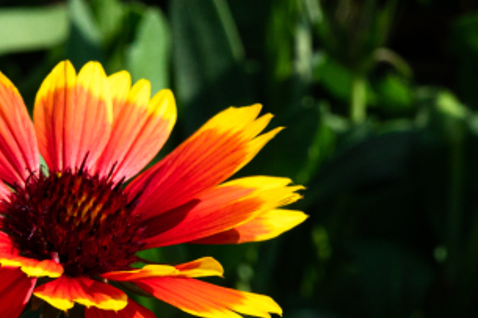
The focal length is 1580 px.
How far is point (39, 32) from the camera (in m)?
0.379
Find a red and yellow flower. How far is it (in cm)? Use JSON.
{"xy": [72, 210], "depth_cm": 22.6}
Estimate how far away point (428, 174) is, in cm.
34.4
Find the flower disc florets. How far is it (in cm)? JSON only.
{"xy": [74, 221], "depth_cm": 22.3}
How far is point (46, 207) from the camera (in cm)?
22.7
